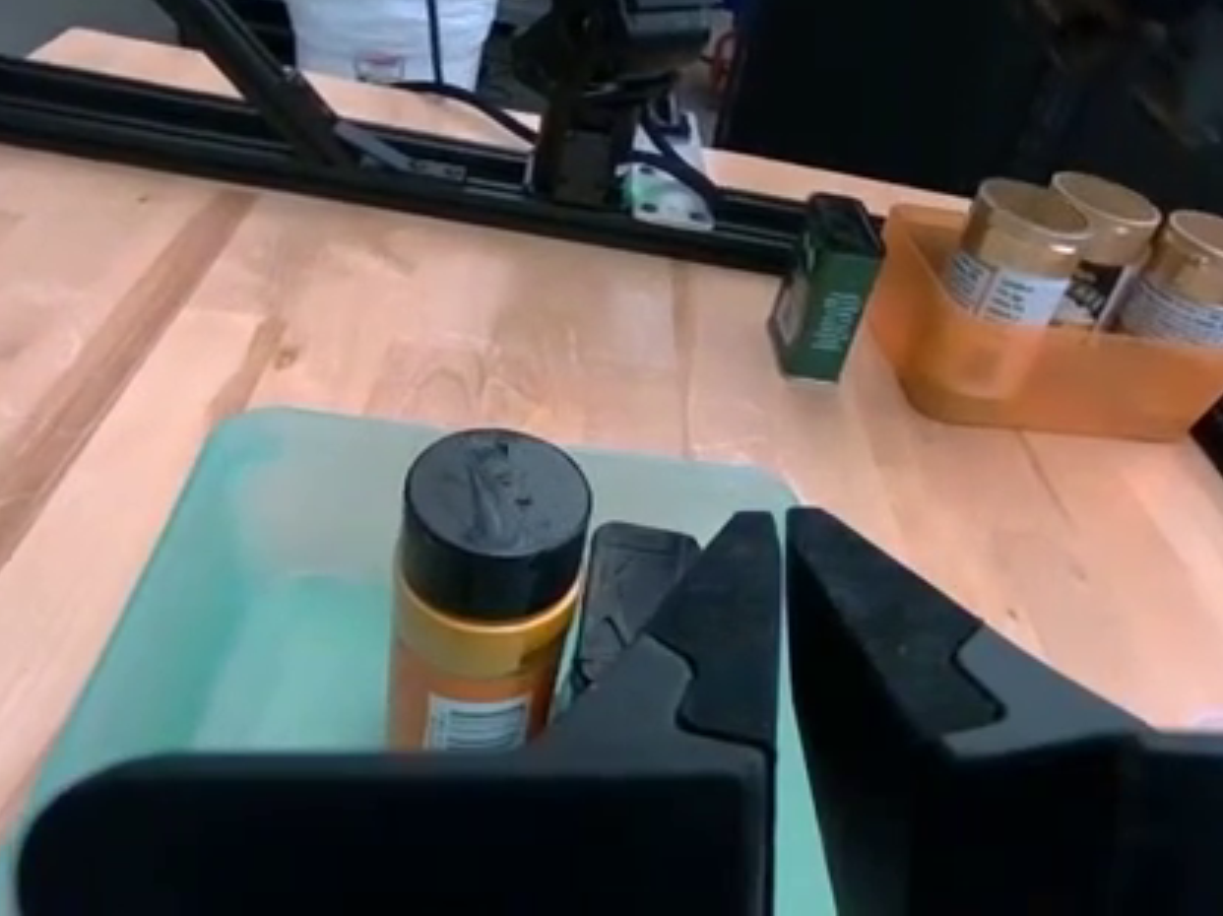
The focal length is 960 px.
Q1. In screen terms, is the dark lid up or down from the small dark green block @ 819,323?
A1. down

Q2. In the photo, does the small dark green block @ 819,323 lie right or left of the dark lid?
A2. right

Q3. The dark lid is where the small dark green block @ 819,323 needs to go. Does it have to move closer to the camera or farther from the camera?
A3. closer

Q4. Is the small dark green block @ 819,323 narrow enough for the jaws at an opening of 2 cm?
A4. no

